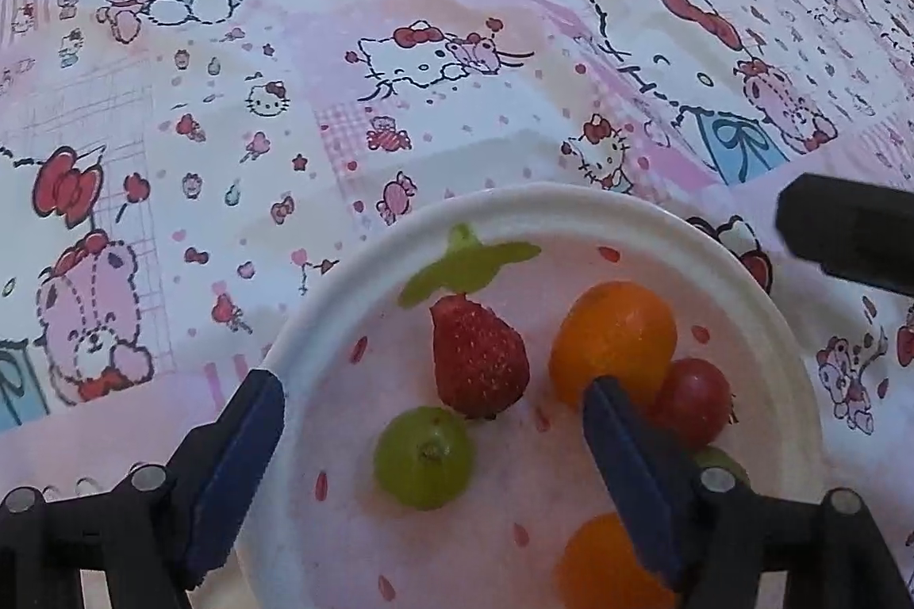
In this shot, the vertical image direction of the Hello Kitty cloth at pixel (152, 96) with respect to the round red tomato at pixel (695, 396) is up.
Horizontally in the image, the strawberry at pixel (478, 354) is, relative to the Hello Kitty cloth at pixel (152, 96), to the right.
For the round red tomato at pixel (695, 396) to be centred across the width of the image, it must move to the left.
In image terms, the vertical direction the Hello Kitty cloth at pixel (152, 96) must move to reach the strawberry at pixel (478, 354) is down.
